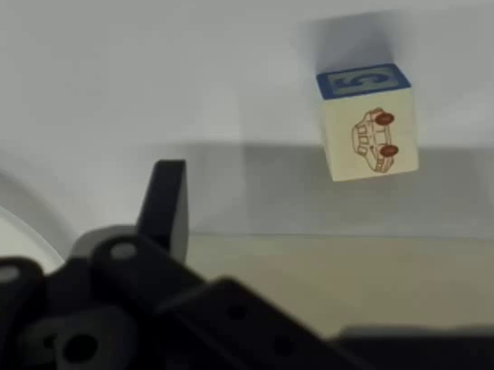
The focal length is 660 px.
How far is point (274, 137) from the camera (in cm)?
25.3
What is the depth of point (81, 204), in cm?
26.3
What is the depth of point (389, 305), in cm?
22.6
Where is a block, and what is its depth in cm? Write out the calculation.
Position in the image: (369, 103)
Endpoints: (363, 67), (374, 176)
Apparent size = √((374 − 363)² + (176 − 67)²) = 110 px
Actual size ≈ 4.0 cm
Distance from the camera = focal length × actual size ÷ apparent size = 660 × 4.0 ÷ 110 = 24.0 cm
